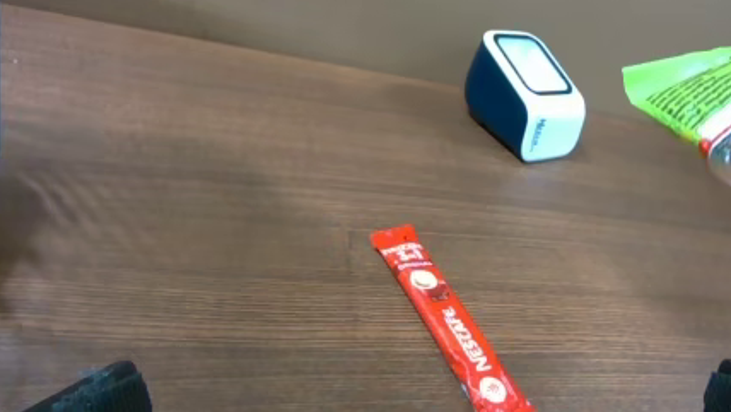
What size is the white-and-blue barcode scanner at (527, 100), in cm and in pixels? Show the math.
Real size ≈ 13.5 cm
Opposite edges: (478, 50), (573, 146)
Apparent size = √((573 − 478)² + (146 − 50)²) = 135 px
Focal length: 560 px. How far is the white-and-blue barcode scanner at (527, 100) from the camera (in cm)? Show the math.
Depth = focal length × real size / apparent size = 560 × 13.5 / 135 = 56.0 cm
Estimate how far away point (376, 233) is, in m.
0.38
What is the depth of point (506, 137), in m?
0.55
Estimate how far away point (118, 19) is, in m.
0.54
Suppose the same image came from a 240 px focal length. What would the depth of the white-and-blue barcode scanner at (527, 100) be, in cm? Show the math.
Depth = focal length × real size / apparent size = 240 × 13.5 / 135 = 24.0 cm
